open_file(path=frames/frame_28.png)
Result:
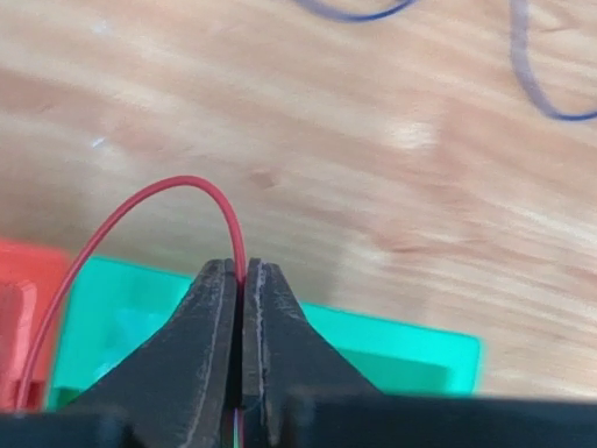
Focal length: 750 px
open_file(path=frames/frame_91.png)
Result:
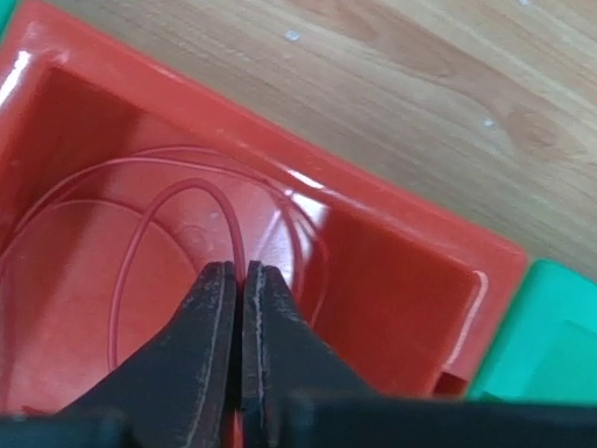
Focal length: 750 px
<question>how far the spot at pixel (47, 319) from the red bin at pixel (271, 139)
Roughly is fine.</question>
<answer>11 centimetres</answer>
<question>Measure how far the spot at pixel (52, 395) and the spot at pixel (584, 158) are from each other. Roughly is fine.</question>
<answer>19 centimetres</answer>
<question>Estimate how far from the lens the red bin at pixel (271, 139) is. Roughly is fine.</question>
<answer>15 centimetres</answer>
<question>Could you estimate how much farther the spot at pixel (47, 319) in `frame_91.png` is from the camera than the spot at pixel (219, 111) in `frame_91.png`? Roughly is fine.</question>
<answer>7 centimetres</answer>
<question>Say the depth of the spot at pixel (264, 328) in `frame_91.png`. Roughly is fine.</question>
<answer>11 centimetres</answer>
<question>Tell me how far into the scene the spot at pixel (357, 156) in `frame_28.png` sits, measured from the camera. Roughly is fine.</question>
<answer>30 centimetres</answer>
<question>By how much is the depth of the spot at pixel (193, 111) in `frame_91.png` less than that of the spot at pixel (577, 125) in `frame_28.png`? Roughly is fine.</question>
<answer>19 centimetres</answer>
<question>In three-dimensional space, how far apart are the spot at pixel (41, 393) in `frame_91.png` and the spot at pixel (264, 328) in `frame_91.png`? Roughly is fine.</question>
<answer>15 centimetres</answer>
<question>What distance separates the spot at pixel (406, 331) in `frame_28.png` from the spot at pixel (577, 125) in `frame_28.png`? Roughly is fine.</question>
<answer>17 centimetres</answer>
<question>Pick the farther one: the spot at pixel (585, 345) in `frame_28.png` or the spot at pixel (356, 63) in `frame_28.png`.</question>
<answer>The spot at pixel (585, 345) in `frame_28.png`</answer>
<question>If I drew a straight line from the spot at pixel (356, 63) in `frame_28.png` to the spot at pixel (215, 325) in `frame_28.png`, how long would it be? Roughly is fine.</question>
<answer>21 centimetres</answer>
